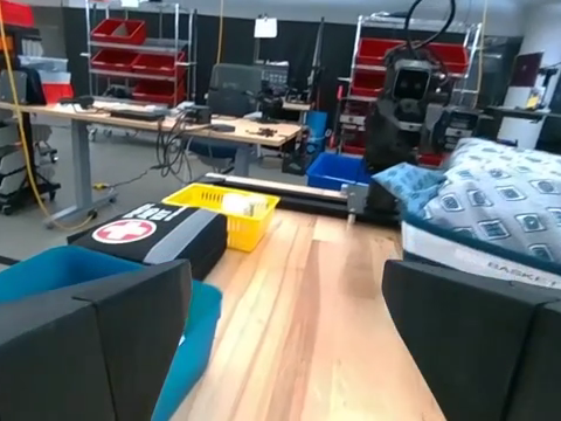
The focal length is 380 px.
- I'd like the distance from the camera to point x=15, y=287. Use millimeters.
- 327 mm
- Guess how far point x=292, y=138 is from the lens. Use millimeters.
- 2099 mm
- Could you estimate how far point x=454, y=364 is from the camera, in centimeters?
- 7.8 cm
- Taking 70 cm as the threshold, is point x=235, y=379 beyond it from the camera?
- No
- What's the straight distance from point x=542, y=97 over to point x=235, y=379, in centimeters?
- 409.6 cm
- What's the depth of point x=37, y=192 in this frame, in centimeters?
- 245.2 cm
